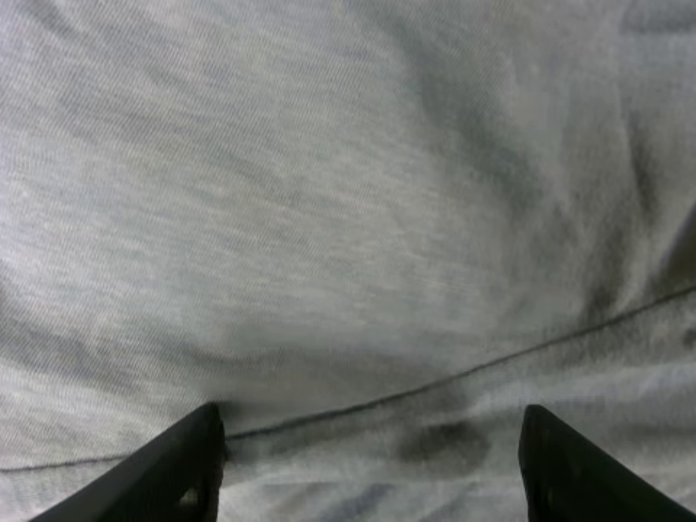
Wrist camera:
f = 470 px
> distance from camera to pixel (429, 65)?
The estimated depth of pixel (429, 65) from the camera is 9.6 cm.
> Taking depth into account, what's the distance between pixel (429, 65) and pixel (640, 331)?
The Euclidean distance from pixel (429, 65) to pixel (640, 331) measures 8.7 cm.
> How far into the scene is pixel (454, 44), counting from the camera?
In camera coordinates, pixel (454, 44) has a depth of 9.5 cm.
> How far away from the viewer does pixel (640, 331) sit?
Pixel (640, 331) lies at roughly 11.9 cm from the camera.
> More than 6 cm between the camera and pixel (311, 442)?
yes
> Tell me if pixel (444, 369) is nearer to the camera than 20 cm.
yes
